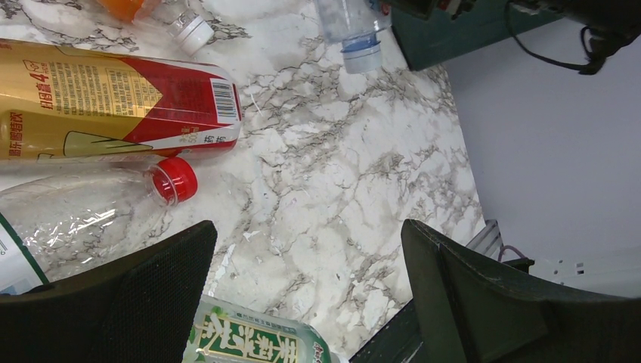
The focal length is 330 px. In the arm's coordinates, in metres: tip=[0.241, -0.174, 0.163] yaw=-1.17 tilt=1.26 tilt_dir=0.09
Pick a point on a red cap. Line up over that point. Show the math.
Red cap: pixel (174, 165)
Spot straight below the gripper: (173, 246)
Error right in the picture ≈ -0.023 m
Error up in the picture ≈ 0.050 m
Picture right, in the arm's axes = (cos(yaw), sin(yaw)) = (cos(-1.17), sin(-1.17)) = (0.390, -0.921)
Picture up, in the arm's axes = (-sin(yaw), cos(yaw)) = (0.921, 0.390)
Move = error right × picture right + error up × picture up = -0.023 × (0.390, -0.921) + 0.050 × (0.921, 0.390) = (0.037, 0.041) m
Goal = tip + move = (0.241, -0.174) + (0.037, 0.041) = (0.278, -0.133) m
Distance to move = √(0.037² + 0.041²) = 0.055 m
Already lined up (within 0.02 m)? 0.055 ≥ 0.02, so no
